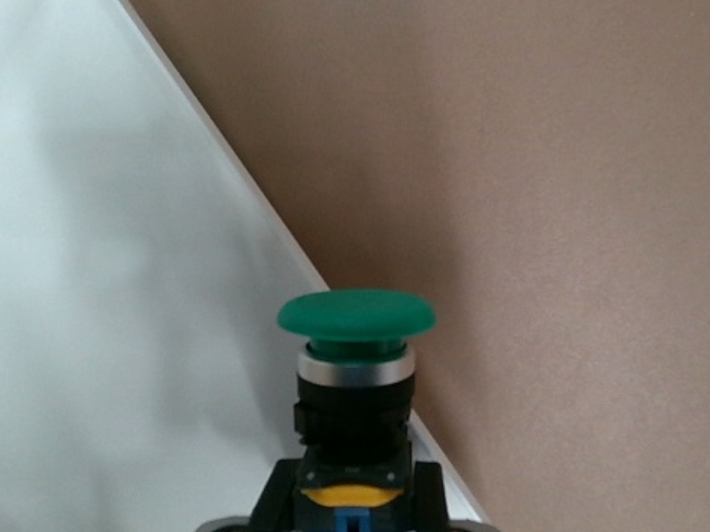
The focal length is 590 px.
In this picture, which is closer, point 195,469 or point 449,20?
point 195,469

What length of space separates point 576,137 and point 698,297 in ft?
0.27

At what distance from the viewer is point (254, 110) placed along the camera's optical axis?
0.821 ft

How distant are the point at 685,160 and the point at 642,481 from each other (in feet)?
0.43

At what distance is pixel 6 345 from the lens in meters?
0.20

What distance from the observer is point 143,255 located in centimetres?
19.2

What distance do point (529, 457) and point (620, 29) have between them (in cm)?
17.7

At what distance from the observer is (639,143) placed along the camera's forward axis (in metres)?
0.22

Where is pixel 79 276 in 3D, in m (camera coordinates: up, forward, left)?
(-0.004, 0.195, 0.089)

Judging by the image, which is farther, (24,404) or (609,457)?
(609,457)

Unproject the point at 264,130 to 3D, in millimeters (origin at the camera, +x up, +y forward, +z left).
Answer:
(57, 250, 37)

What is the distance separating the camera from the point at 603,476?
0.23m

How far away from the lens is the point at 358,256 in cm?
24.6

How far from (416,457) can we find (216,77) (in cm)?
17.5

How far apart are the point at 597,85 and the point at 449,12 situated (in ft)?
0.21

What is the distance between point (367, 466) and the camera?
13.1 centimetres

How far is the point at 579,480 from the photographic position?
0.23 metres

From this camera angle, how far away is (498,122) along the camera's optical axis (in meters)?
0.23

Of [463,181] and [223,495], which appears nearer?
[223,495]

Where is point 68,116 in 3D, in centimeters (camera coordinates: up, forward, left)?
(4.5, 18.6, 8.7)

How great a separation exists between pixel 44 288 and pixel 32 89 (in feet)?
0.20
